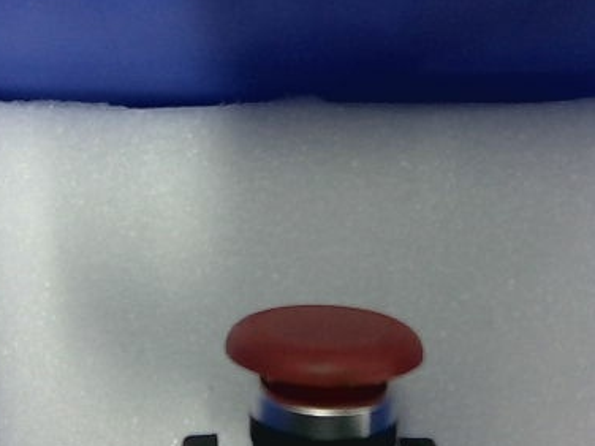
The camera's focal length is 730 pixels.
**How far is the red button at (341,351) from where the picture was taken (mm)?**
147 mm from the camera.

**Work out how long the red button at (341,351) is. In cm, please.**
3.9 cm or so.

